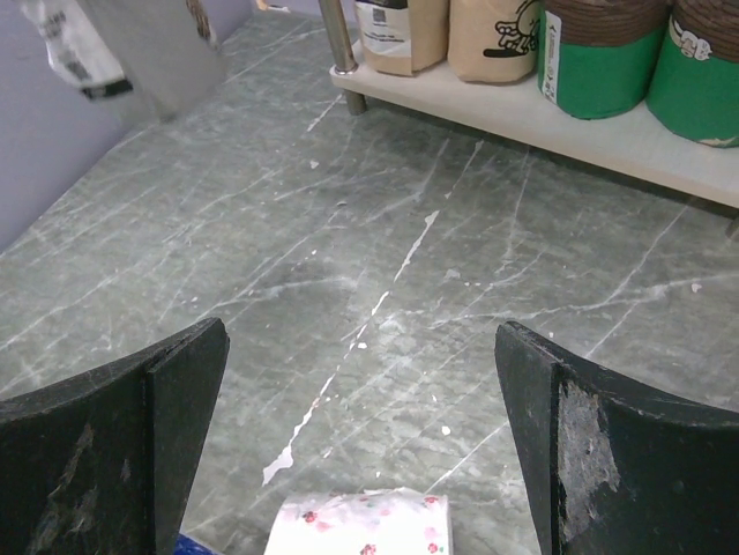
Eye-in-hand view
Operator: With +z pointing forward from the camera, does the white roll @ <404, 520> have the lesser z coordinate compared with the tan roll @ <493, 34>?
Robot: yes
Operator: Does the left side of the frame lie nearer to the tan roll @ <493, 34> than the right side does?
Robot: no
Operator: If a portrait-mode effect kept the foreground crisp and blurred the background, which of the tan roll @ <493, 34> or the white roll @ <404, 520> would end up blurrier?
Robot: the tan roll
